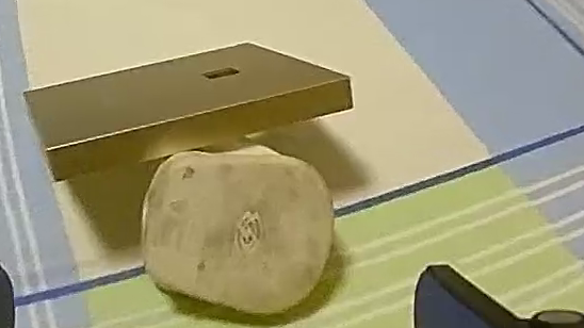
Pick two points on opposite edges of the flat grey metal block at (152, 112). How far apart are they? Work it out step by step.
Actual span ≈ 8.9 cm
Endpoints: (40, 137), (338, 72)
Apparent span = √((338 − 40)² + (137 − 72)²) = 305 px
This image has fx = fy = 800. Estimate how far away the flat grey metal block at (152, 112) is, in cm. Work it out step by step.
Distance from the camera = focal length × actual span ÷ apparent span = 800 × 8.9 ÷ 305 = 23.3 cm
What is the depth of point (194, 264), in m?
0.205
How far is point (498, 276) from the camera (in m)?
0.226
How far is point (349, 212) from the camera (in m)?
0.248
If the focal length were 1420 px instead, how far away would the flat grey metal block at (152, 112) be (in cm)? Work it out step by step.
Distance from the camera = focal length × actual span ÷ apparent span = 1420 × 8.9 ÷ 305 = 41.4 cm
